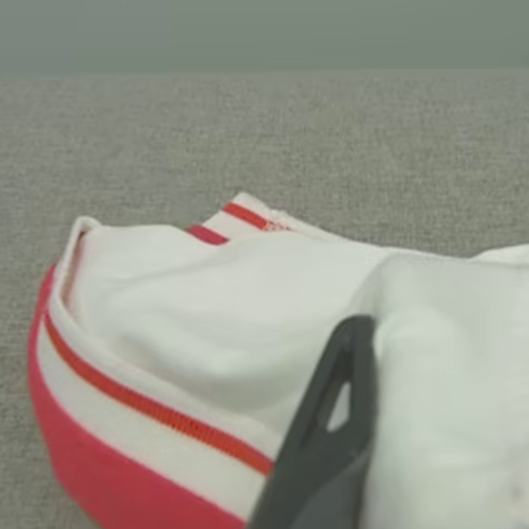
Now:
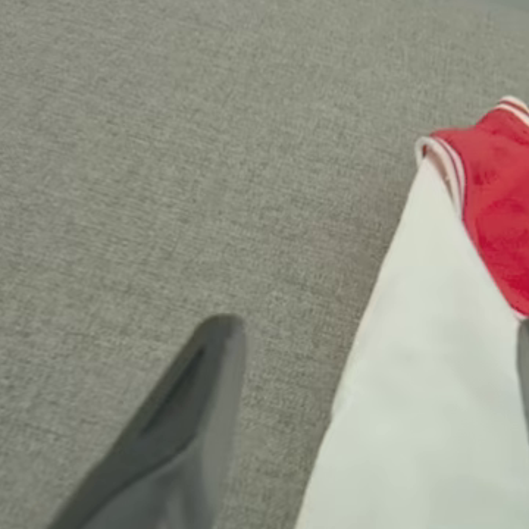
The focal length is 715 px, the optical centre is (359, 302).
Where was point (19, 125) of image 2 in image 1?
out of view
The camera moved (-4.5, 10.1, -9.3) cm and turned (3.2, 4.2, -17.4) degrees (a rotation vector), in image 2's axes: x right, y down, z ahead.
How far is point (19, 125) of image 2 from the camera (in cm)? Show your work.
In image 1: out of view, so can't triangulate
Estimated depth ≈ 20.4 cm
